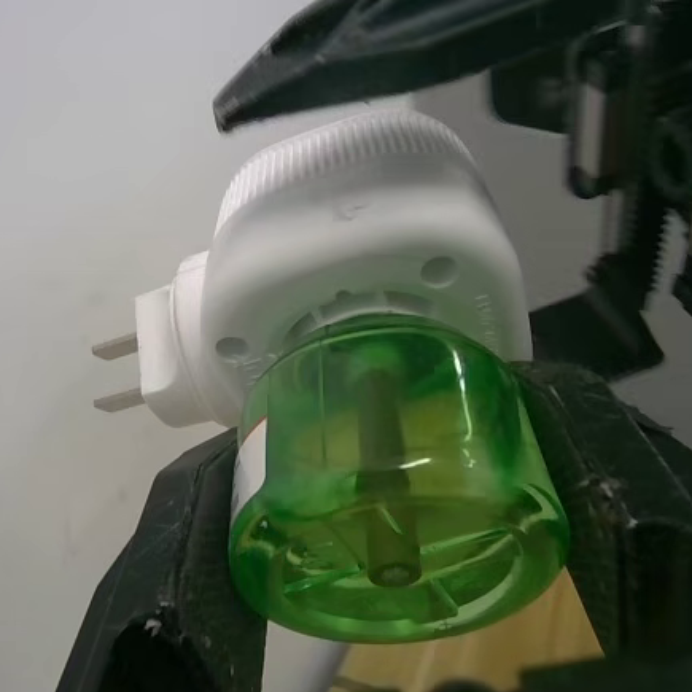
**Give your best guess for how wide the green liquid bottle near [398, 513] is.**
0.037 m

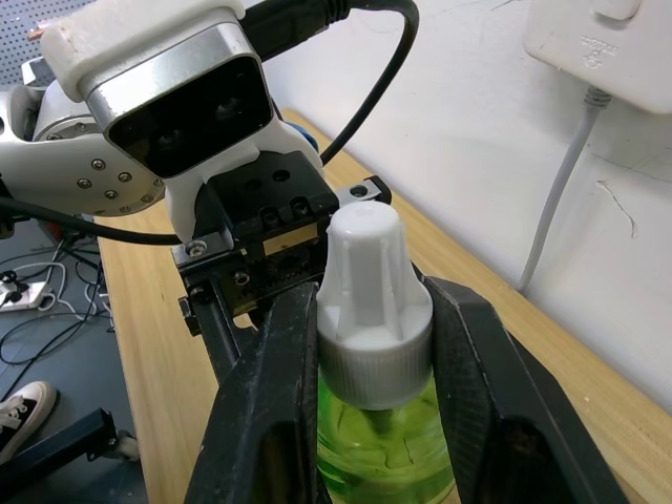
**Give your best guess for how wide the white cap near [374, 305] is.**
0.024 m

